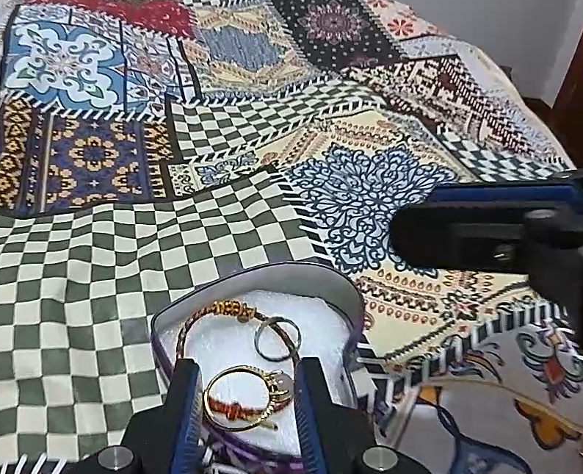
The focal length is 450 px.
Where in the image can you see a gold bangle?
(246, 400)

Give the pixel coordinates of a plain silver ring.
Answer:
[277,339]

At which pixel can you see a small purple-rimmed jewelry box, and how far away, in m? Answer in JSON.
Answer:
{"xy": [349, 301], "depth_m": 0.217}

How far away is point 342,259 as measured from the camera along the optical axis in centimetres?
26.7

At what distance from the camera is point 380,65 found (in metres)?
0.595

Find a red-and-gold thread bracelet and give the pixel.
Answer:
(224, 310)

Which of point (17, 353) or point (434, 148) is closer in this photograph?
point (17, 353)

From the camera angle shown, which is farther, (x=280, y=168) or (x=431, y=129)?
(x=431, y=129)

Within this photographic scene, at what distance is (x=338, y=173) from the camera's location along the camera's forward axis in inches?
12.82

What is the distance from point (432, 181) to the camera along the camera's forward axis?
316 millimetres

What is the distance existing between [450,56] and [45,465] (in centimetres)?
68.3

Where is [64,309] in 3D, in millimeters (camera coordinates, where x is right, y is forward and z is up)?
(-121, 217, -38)

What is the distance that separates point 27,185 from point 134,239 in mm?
106

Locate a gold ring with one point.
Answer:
[279,383]

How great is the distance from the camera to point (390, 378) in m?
0.215

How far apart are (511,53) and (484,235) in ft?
6.710

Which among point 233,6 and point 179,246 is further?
point 233,6

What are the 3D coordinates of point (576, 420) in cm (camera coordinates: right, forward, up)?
(14.0, 17.3, -8.5)

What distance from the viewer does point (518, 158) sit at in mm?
430

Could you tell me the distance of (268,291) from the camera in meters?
0.222

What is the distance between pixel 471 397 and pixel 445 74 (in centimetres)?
52.8

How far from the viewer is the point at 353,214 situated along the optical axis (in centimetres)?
29.3
